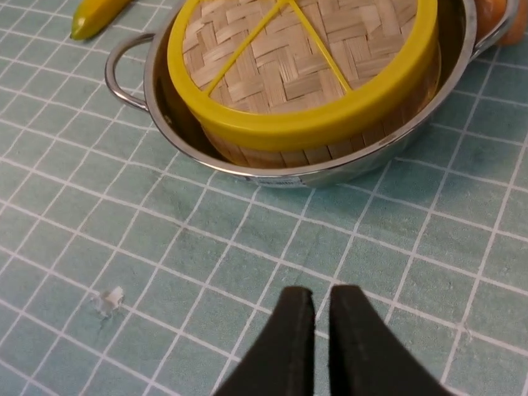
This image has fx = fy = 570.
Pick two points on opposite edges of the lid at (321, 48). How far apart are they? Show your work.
True size ≈ 21.6 cm
Edges: (168, 48), (435, 48)
Apparent size = 435 − 168 = 267 px
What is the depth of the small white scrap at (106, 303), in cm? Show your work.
True size ≈ 2.5 cm
Edges: (94, 308), (123, 298)
Apparent size = √((123 − 94)² + (308 − 298)²) = 31 px
Distance = focal length × true size ÷ apparent size = 570 × 2.5 ÷ 31 = 46.0 cm
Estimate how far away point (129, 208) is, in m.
0.503
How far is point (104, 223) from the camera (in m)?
0.501
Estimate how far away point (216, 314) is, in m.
0.430
